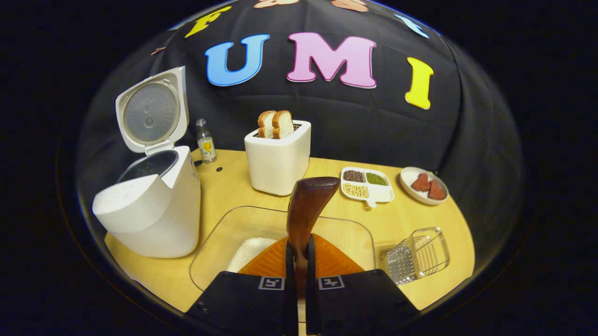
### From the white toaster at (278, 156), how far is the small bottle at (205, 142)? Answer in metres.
0.333 metres

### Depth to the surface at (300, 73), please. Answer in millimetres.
473 millimetres

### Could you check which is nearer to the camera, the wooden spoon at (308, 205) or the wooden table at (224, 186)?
the wooden spoon

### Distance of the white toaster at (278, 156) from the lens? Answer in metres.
0.310 metres

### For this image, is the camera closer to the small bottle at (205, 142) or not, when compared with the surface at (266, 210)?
nope

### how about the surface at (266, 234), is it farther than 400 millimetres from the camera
nope

